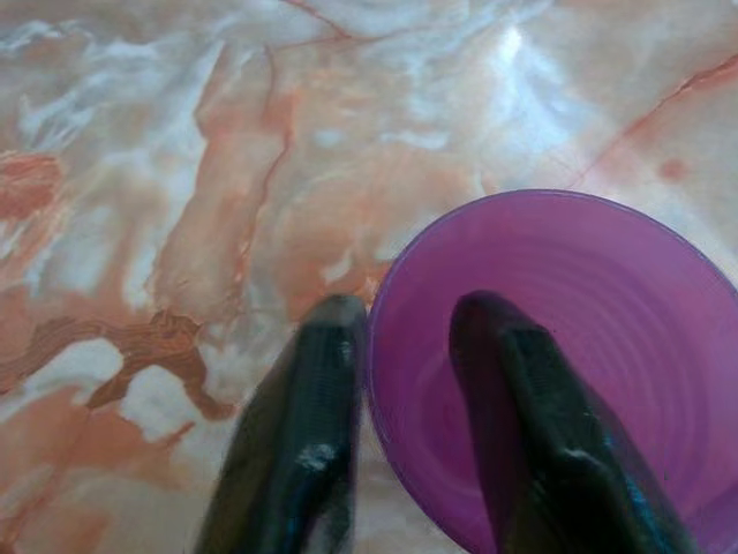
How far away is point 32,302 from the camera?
19.0 cm

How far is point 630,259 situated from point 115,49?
0.894 feet

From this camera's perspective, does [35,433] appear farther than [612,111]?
No

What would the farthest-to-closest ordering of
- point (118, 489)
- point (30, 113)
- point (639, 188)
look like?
point (30, 113) > point (639, 188) > point (118, 489)

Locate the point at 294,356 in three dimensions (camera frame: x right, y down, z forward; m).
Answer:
(-0.012, 0.012, 0.071)

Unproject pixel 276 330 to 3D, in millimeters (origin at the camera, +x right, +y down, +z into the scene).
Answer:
(-36, 20, 178)

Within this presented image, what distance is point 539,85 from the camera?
0.726 ft

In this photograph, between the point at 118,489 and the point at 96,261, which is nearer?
the point at 118,489

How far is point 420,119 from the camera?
217 millimetres

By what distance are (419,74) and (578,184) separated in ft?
0.31

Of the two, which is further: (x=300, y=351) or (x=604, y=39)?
(x=604, y=39)

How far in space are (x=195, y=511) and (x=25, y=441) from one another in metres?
0.07

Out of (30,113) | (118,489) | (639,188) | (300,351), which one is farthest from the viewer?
(30,113)

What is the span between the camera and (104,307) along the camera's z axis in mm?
187

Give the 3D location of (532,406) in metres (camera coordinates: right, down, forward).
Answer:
(0.022, 0.017, 0.062)

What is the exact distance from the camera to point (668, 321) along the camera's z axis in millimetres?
111

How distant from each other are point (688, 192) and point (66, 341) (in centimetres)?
26.0

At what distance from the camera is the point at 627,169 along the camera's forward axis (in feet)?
0.65

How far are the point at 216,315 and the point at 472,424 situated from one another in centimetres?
12.5

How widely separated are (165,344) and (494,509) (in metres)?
0.14

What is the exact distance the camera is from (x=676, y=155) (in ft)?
0.66

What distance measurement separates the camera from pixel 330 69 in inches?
9.20

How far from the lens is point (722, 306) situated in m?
0.10
